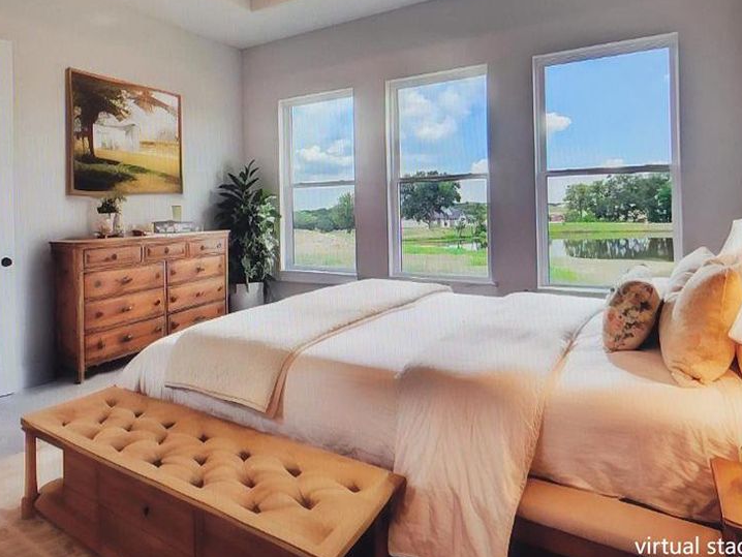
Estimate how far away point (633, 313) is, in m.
1.90
